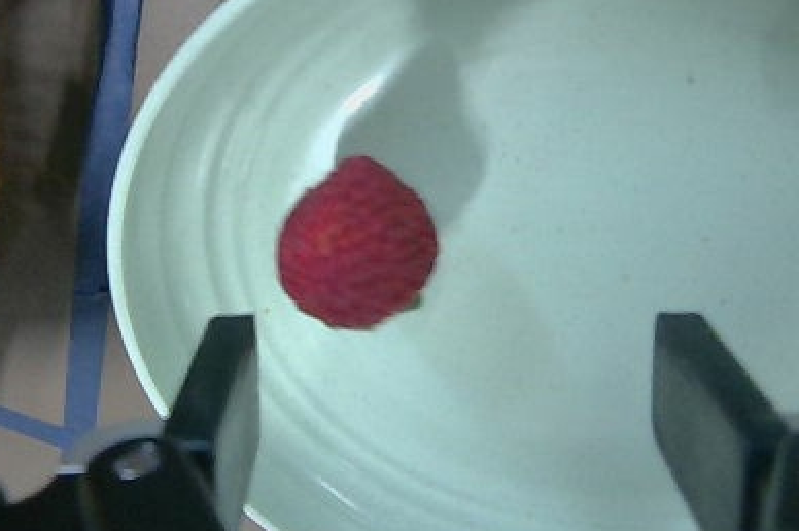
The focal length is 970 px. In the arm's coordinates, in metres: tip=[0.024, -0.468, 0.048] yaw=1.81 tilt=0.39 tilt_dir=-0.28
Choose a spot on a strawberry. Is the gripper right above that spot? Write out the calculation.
Strawberry: at (359, 248)
Going straight down, the gripper lands at: (489, 202)
Gap right in the picture ~ -0.022 m
Gap up in the picture ~ 0.003 m
Picture right, in the arm's axes = (cos(yaw), sin(yaw)) = (cos(1.81), sin(1.81)) = (-0.237, 0.972)
Picture up, in the arm's axes = (-sin(yaw), cos(yaw)) = (-0.972, -0.237)
Move = gap right * picture right + gap up * picture up = -0.022 * (-0.237, 0.972) + 0.003 * (-0.972, -0.237) = (0.002, -0.022) m
Goal = tip + move = (0.024, -0.468) + (0.002, -0.022) = (0.026, -0.490) m
Length of the move = sqrt(0.002**2 + (-0.022)**2) = 0.022 m
Lined up (within 0.02 m)? 0.022 >= 0.02, so no
